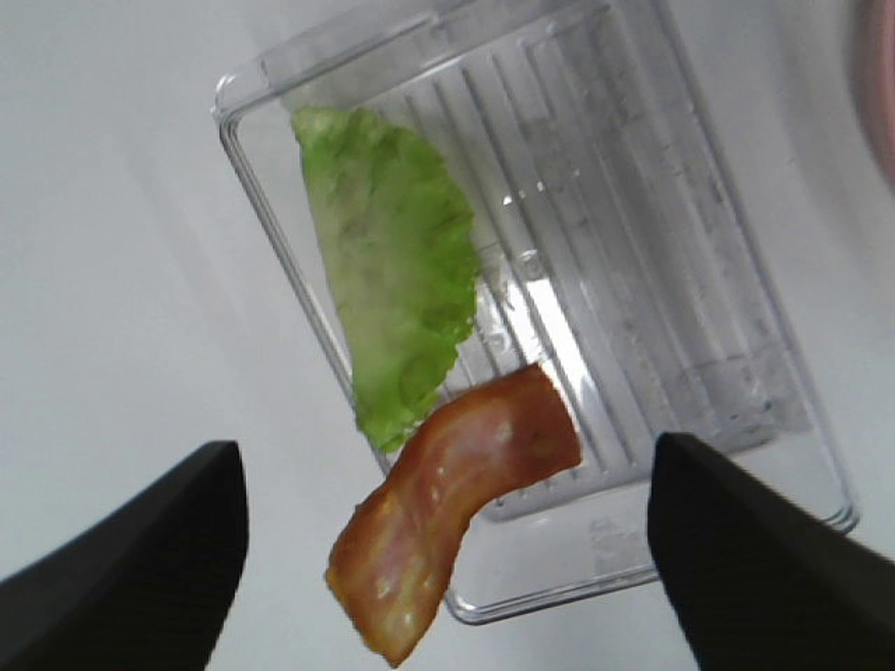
Question: How far to the left or right of where the gripper is pointing is the bacon strip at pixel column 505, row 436? Answer in inches.
Answer: 1.0in to the right.

Question: Along the gripper's pointing direction, would the bacon strip lie beyond a 3in advance? Write 1 for yes and 0 for no.
Answer: 1

